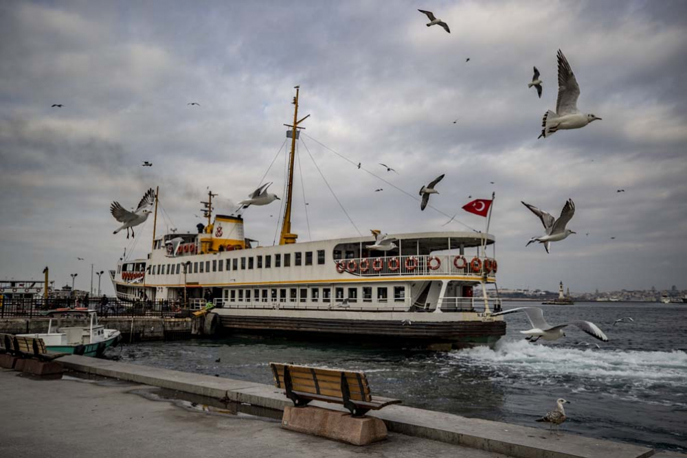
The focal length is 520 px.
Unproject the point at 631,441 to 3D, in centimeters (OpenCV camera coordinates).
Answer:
(695, 512, 1262)

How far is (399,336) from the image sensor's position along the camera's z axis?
86.8 ft

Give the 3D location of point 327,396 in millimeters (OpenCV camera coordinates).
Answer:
(-246, 2556, 7980)

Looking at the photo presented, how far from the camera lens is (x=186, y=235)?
5172cm

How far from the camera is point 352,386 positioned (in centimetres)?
754

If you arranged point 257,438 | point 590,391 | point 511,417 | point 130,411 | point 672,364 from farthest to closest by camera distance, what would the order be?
point 672,364 > point 590,391 > point 511,417 > point 130,411 > point 257,438

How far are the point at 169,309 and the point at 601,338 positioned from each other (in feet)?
130

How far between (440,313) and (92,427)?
19693 millimetres

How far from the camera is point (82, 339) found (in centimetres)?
2217

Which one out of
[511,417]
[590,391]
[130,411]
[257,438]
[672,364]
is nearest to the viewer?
[257,438]

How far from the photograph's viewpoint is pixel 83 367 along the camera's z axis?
14.0 m

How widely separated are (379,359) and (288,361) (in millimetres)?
4263

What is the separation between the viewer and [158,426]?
836cm

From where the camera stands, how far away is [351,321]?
28375 mm

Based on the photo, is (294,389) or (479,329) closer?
(294,389)

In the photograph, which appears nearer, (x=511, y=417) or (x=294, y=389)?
(x=294, y=389)

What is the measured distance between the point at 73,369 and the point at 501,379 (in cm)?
1484

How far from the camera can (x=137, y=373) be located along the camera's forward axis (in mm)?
12609

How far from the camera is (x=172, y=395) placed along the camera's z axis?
36.0 ft

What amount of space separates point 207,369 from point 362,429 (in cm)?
1619

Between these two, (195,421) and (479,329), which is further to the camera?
(479,329)

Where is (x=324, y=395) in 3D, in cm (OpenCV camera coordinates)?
(-29, 256, 803)

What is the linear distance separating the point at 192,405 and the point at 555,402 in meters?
11.9
